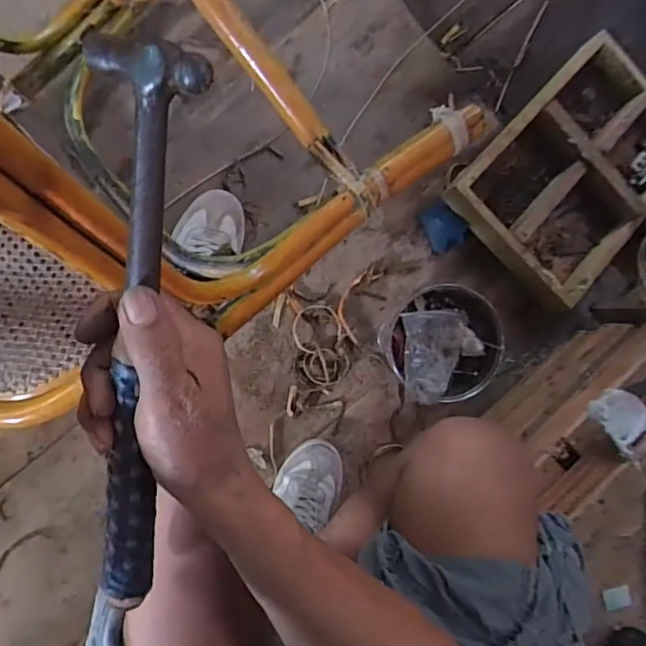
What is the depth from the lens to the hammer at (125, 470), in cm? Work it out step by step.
Edges: (140, 36), (140, 603)
Physical size parallel to the image plane: about 28.3 cm
Size in the image = 603 - 36 = 567 px
Focal length: about 510 px
Distance from the camera = focal length * physical size / size in the image = 510 * 28.3 / 567 = 25.5 cm
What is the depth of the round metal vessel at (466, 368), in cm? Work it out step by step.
Edges: (376, 341), (504, 341)
Physical size parallel to the image plane: about 19.2 cm
Size in the image = 504 - 376 = 128 px
Distance from the camera = focal length * physical size / size in the image = 510 * 19.2 / 128 = 76.5 cm
